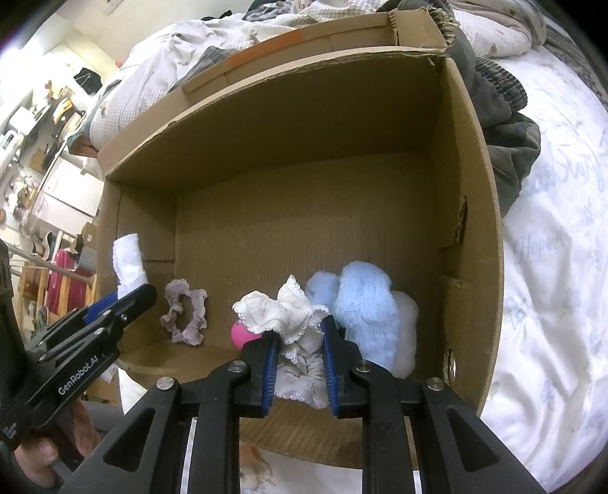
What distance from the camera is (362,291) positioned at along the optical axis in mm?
122

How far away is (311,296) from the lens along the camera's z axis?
0.510 feet

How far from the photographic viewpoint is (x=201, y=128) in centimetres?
12.1

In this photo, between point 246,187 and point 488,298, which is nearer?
point 488,298

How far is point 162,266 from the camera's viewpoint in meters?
0.234

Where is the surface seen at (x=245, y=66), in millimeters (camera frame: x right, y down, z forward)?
(-70, -242, 205)

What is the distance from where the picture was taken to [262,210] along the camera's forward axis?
0.205 m

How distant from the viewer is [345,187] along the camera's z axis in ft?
0.577

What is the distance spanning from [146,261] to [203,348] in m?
0.112

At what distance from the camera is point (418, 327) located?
5.98 inches

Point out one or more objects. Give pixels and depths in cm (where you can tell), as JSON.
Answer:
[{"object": "knotted white cloth", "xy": [129, 262], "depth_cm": 14.8}, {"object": "open cardboard box", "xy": [471, 190], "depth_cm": 7.4}, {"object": "lilac scrunchie", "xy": [186, 315], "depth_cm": 23.2}, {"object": "light blue plush", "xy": [364, 311], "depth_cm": 11.6}, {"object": "frilly cream lace cloth", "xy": [288, 307]}, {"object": "pink toy", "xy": [241, 334], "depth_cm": 16.6}]

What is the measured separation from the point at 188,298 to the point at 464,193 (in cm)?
25.8

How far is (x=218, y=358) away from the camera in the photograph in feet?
0.643

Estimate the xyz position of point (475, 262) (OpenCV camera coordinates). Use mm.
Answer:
(71, -1, 77)

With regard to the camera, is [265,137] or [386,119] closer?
[386,119]

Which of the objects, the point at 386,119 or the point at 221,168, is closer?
the point at 386,119

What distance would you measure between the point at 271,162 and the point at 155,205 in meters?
0.146

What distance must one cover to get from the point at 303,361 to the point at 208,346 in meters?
0.158
